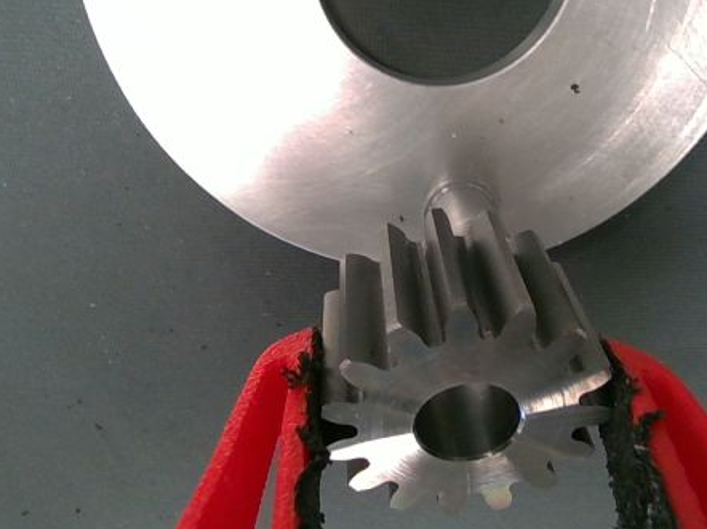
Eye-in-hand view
Q: Does a 5.2 centimetres opening suffice to grasp the small silvery planetary gear at x=466, y=360 across its width? Answer yes or no.
A: yes
Q: What's the camera's distance to the small silvery planetary gear at x=466, y=360 in centimetres? No need to be exact. Say it as you would aloud.
A: eight centimetres
